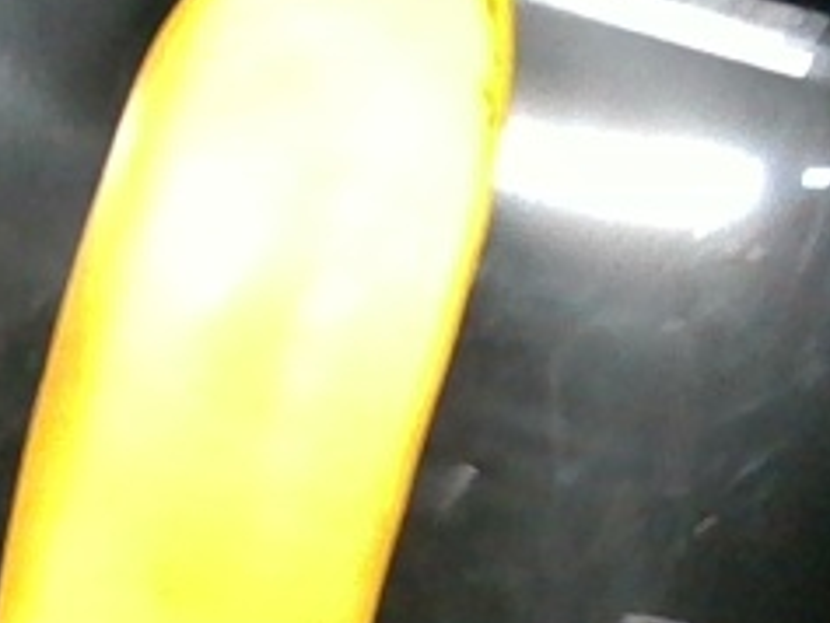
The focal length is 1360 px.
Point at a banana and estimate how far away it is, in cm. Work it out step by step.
Position in the image: (292, 204)
Edges: (34, 427), (400, 510)
Apparent span = sqrt((400 - 34)^2 + (510 - 427)^2) = 375 px
Actual span: about 3.2 cm
Depth = focal length * actual span / apparent span = 1360 * 3.2 / 375 = 11.6 cm
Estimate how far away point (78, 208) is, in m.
0.162
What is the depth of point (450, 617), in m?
0.167
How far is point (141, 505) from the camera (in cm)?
11.1
